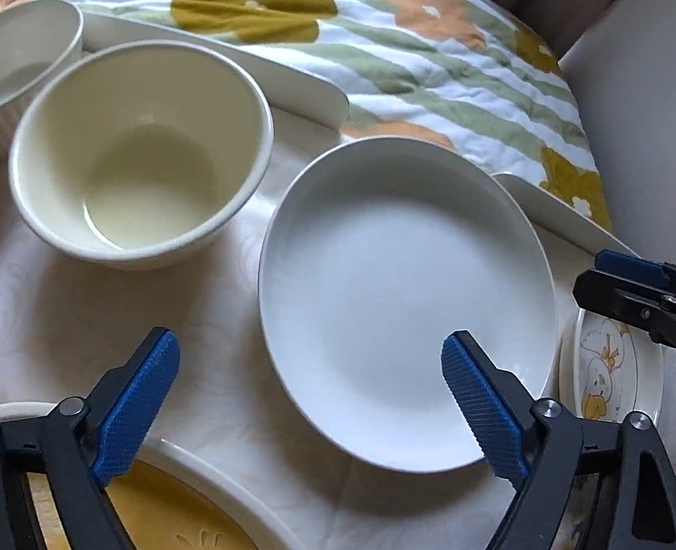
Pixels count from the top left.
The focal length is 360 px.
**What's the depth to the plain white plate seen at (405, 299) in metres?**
0.197 metres

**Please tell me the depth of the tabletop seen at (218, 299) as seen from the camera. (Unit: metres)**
0.164 metres

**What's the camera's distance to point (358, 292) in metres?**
0.189 metres

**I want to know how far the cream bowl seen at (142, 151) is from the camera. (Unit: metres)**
0.161 metres

